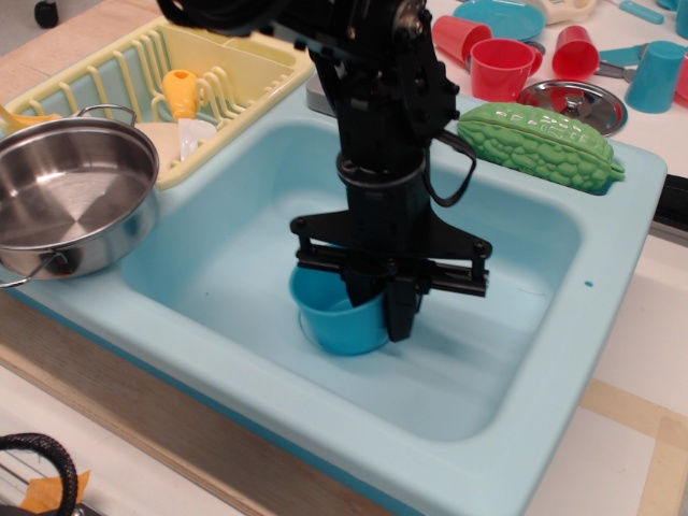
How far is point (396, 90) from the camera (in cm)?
27.0
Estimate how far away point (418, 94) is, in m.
0.26
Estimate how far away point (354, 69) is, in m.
0.29
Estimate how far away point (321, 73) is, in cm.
27.2
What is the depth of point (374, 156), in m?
0.28
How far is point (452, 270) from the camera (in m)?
0.33
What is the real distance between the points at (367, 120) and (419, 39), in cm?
4.0
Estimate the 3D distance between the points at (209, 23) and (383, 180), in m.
0.11
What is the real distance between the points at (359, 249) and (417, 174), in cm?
5.4
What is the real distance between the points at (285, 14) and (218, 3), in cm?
2.5
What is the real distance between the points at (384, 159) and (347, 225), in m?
0.06
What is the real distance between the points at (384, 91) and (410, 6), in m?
0.04
